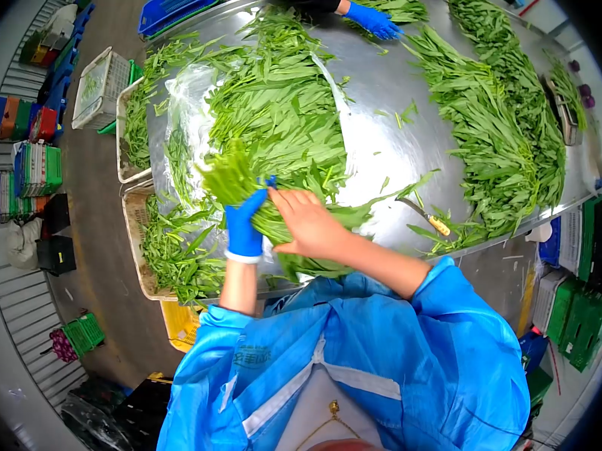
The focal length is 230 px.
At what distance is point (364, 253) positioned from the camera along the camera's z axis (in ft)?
1.147

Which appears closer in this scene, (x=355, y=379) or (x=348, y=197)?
(x=355, y=379)

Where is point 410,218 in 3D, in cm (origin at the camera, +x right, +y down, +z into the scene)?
(31.6, -1.9, 61.3)

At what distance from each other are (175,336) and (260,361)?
143.5 cm

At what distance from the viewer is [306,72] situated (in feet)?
1.830

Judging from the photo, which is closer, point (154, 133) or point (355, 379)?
point (355, 379)

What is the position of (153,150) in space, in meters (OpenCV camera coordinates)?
(-0.504, -0.265, 0.652)

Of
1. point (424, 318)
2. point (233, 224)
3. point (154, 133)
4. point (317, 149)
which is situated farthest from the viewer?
point (154, 133)

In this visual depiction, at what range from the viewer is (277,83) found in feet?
1.850

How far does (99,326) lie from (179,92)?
2421mm

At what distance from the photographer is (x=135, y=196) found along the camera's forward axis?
943mm

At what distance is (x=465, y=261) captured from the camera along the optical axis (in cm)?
126.1

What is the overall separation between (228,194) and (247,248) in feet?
0.309

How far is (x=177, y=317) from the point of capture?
1.297m

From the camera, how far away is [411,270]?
0.333m

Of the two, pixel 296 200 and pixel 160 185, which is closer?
pixel 296 200

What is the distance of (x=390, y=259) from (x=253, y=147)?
0.443 metres

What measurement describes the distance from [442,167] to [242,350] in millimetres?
683

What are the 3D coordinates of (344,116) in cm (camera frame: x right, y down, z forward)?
(12.2, -29.3, 56.9)

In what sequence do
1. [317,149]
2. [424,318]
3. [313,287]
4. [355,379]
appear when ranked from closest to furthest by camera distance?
[355,379]
[424,318]
[313,287]
[317,149]

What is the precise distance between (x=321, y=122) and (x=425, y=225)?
0.416m

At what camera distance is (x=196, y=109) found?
2.030 feet

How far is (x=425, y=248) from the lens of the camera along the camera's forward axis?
25.01 inches
